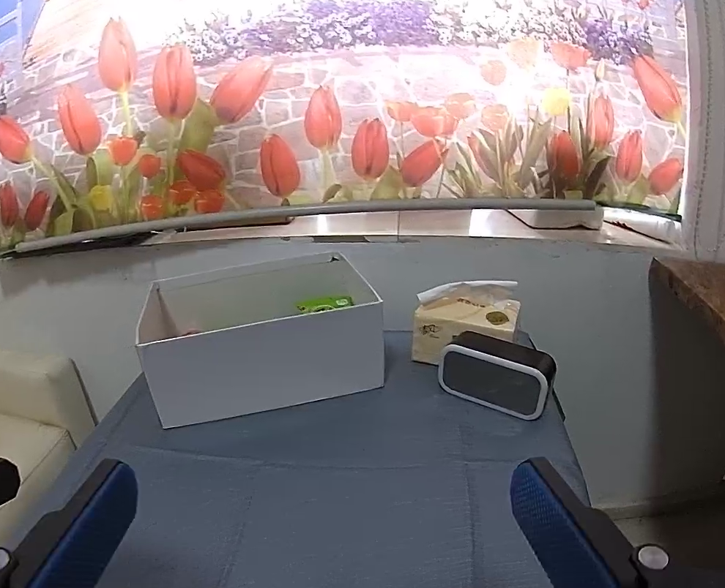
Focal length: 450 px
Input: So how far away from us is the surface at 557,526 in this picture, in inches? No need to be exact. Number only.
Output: 3
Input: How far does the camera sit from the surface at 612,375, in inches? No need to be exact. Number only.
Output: 31
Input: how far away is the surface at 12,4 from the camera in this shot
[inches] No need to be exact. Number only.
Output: 21
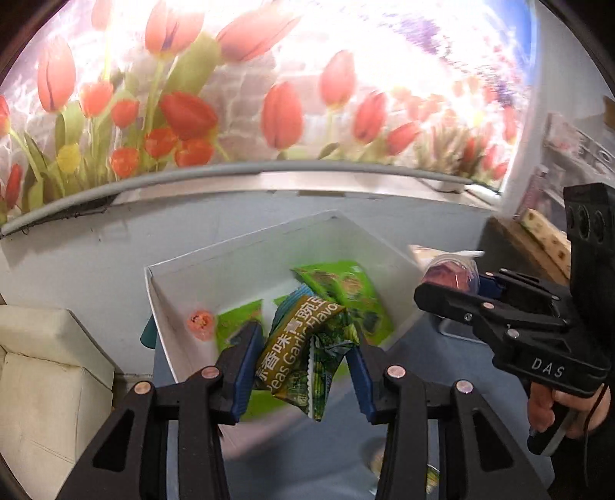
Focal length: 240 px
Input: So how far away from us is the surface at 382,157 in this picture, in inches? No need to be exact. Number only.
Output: 15
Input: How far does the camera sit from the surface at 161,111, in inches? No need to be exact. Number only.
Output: 8
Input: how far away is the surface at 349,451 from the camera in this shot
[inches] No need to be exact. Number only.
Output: 8
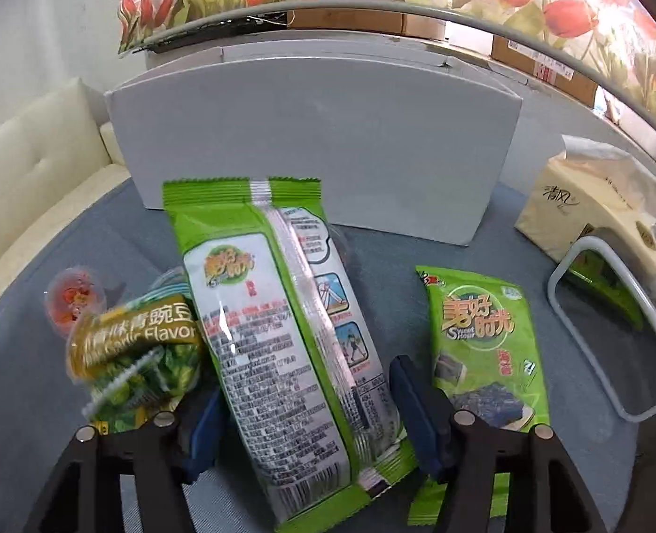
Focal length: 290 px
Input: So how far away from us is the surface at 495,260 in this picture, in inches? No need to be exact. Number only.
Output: 8
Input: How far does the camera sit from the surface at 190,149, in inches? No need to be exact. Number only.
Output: 7
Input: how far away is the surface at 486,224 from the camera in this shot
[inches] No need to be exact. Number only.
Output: 9
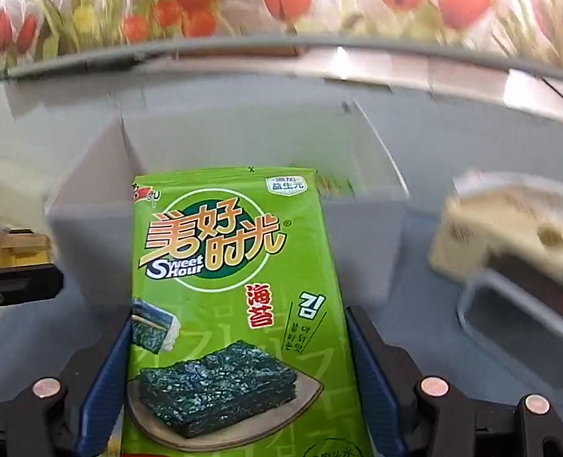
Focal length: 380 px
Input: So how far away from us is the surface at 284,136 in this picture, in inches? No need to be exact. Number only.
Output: 17
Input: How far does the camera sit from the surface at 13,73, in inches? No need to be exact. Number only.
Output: 22
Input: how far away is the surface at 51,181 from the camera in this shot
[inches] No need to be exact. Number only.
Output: 31
